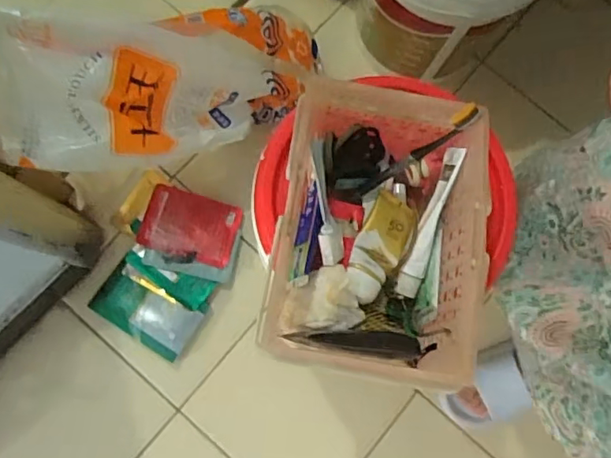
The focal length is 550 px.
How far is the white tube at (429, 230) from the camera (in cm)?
56.3
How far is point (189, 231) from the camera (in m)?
1.014
